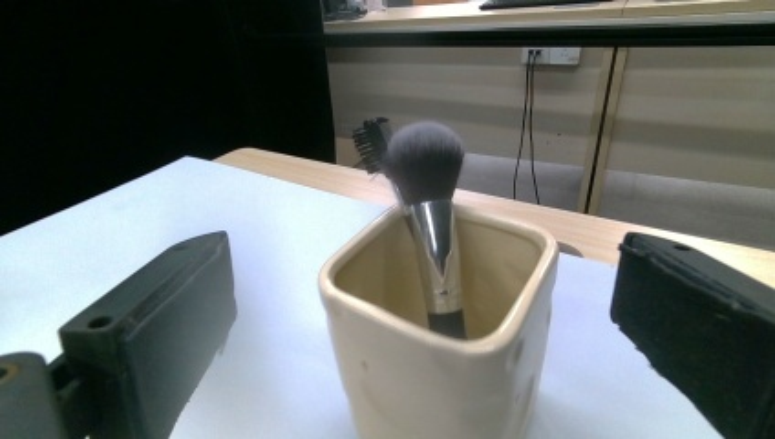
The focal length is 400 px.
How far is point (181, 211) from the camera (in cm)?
45.9
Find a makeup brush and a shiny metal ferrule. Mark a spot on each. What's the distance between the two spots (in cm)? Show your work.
Makeup brush: pixel (423, 154), depth ≈ 17.4 cm
Shiny metal ferrule: pixel (428, 214), depth ≈ 17.9 cm
Gap across the image ≈ 2.7 cm
Depth gap = 17.9 - 17.4 = 0.5 cm
Total distance = √(gap across the image² + depth gap²) = √(2.7² + 0.5²) = 2.7 cm
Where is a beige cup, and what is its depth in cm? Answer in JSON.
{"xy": [434, 386], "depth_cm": 13.6}
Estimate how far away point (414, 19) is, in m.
1.302
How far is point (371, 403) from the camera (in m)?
0.169
